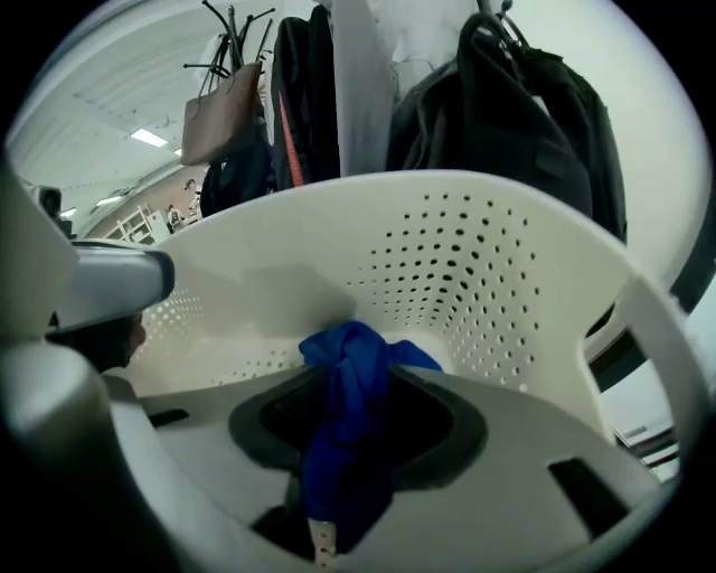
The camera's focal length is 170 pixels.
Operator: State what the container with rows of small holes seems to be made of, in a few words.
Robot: White moulded plastic
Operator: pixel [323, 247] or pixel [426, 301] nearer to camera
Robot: Pixel [323, 247].
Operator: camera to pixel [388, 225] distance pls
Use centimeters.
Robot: 9.2 centimetres.
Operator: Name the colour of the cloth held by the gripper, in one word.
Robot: Blue
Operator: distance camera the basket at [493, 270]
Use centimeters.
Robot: 7.9 centimetres.
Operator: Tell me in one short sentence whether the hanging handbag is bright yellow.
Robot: No, the hanging handbag is brown.
